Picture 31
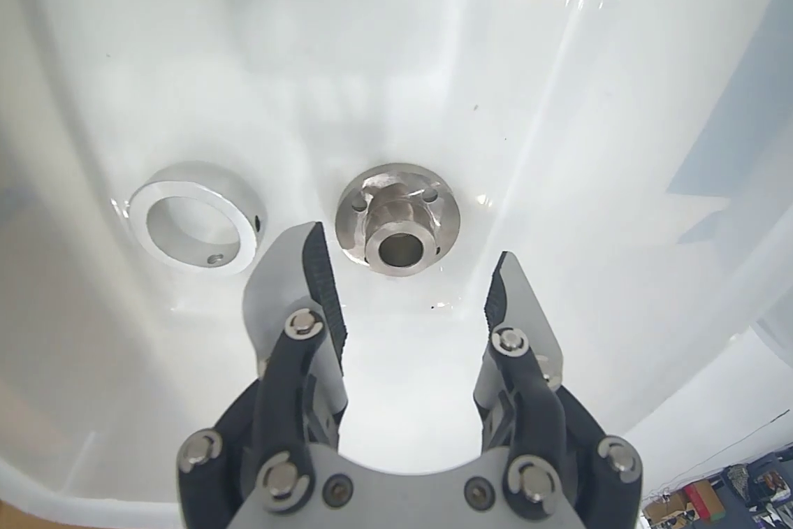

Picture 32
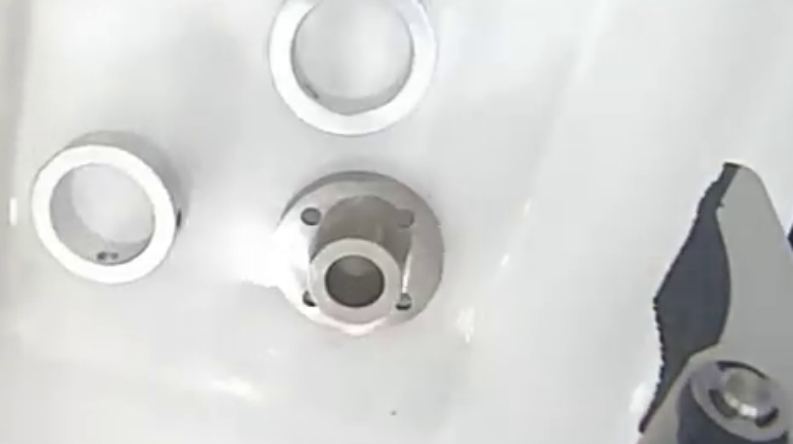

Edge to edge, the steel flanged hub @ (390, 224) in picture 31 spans 2.2 inches.
